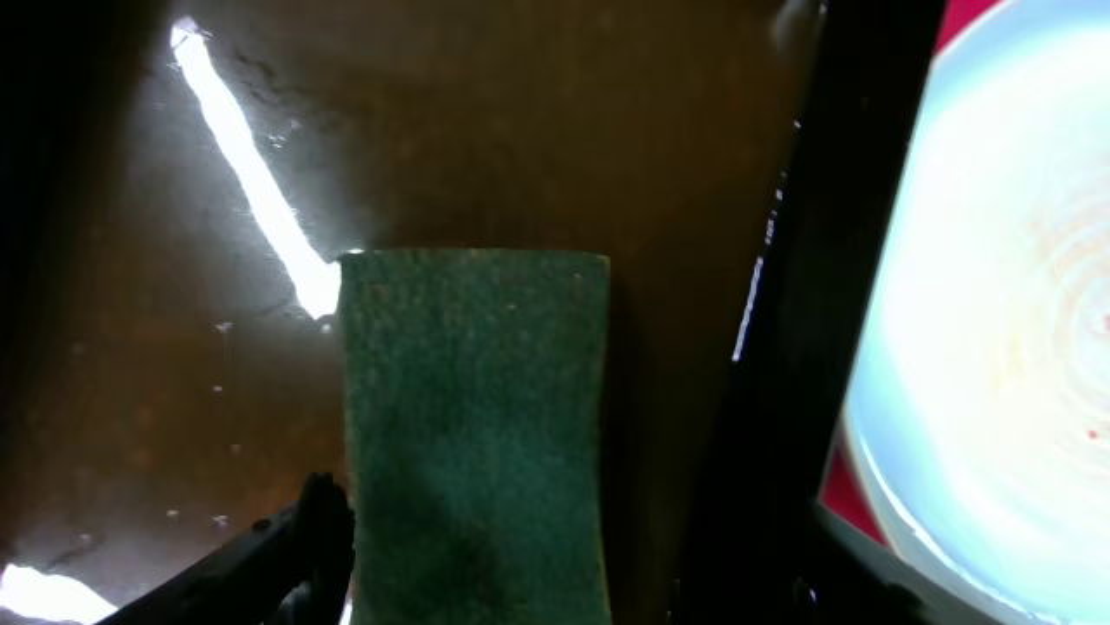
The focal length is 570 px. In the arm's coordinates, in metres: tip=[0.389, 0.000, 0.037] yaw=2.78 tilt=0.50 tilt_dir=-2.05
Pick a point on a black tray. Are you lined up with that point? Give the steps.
Black tray: pixel (522, 139)
Going straight down, the gripper lands at: (545, 489)
Error right in the picture ~ -0.005 m
Error up in the picture ~ 0.079 m
Picture right, in the arm's axes = (cos(yaw), sin(yaw)) = (cos(2.78), sin(2.78)) = (-0.935, 0.354)
Picture up, in the arm's axes = (-sin(yaw), cos(yaw)) = (-0.354, -0.935)
Move = error right * picture right + error up * picture up = -0.005 * (-0.935, 0.354) + 0.079 * (-0.354, -0.935) = (-0.023, -0.076) m
Target = tip + move = (0.389, 0.000) + (-0.023, -0.076) = (0.366, -0.076) m
Distance to move = sqrt((-0.023)**2 + (-0.076)**2) = 0.079 m
Lined up (within 0.02 m)? 0.079 >= 0.02, so no
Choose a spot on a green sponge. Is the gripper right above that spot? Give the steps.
Green sponge: pixel (477, 436)
Going straight down, the gripper lands at: (545, 489)
Error right in the picture ~ -0.014 m
Error up in the picture ~ 0.011 m
Picture right, in the arm's axes = (cos(yaw), sin(yaw)) = (cos(2.78), sin(2.78)) = (-0.935, 0.354)
Picture up, in the arm's axes = (-sin(yaw), cos(yaw)) = (-0.354, -0.935)
Move = error right * picture right + error up * picture up = -0.014 * (-0.935, 0.354) + 0.011 * (-0.354, -0.935) = (0.009, -0.015) m
Target = tip + move = (0.389, 0.000) + (0.009, -0.015) = (0.398, -0.015) m
Distance to move = sqrt(0.009**2 + (-0.015)**2) = 0.017 m
Lined up (within 0.02 m)? 0.017 < 0.02, so yes
